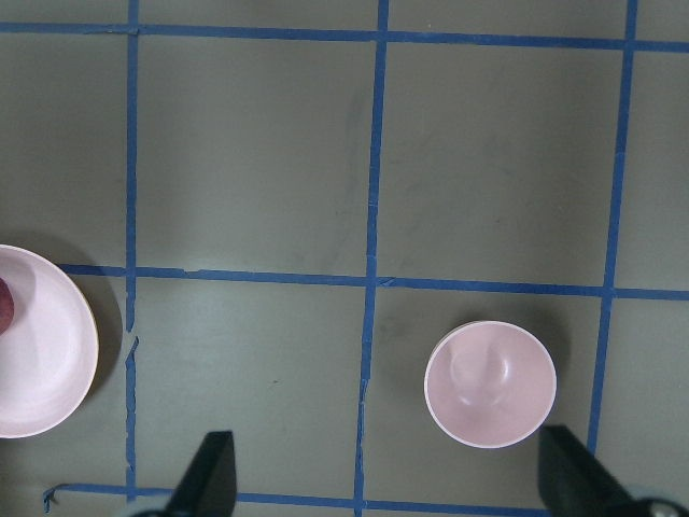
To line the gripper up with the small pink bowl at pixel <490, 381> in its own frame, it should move 5.2in to the right and 4.0in down.
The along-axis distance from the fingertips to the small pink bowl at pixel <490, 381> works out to 13.5in.
